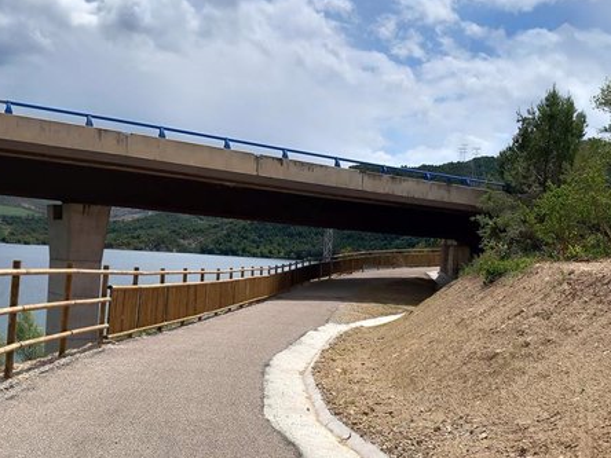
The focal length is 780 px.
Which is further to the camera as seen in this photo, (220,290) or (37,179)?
(37,179)

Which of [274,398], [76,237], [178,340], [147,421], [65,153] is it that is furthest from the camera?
[76,237]

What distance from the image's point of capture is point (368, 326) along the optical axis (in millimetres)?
23021

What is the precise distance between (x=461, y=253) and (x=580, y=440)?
52.7 m

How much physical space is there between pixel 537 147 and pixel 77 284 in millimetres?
22189

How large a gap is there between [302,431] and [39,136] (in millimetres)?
24508

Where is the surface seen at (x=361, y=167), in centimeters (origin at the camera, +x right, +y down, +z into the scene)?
(288, -318, 4022)

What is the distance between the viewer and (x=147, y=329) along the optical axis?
17.2 meters

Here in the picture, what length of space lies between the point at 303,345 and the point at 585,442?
37.4 feet

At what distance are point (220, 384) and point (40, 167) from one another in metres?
24.3

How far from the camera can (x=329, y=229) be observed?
5541cm

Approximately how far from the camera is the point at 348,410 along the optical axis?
1013 cm

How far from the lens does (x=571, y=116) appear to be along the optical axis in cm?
3674

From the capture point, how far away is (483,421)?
26.3 ft

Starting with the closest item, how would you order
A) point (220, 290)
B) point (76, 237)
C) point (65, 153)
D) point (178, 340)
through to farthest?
point (178, 340), point (220, 290), point (65, 153), point (76, 237)

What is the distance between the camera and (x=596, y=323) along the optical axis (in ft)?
30.1

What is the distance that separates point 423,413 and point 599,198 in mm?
7615

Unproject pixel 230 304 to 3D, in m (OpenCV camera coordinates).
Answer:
(-2.52, 2.56, 26.19)

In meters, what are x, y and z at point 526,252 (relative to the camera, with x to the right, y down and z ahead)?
(5.65, 0.60, 19.72)

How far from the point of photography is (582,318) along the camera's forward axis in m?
9.62

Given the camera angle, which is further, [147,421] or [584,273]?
[584,273]

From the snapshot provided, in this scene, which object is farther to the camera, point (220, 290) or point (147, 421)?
point (220, 290)

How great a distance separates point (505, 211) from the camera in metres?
33.1
